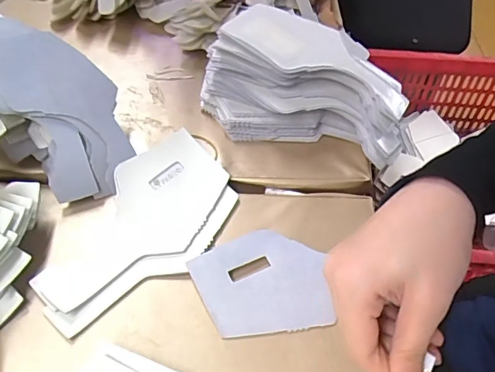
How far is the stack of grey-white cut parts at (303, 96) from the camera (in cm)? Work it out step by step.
Edge pixels: (207, 65), (408, 104)
True size ≈ 20.3 cm
Size in the image = sqrt((408 - 207)^2 + (104 - 65)^2) = 205 px
Focal length ≈ 460 px
Depth = focal length * true size / size in the image = 460 * 20.3 / 205 = 45.6 cm
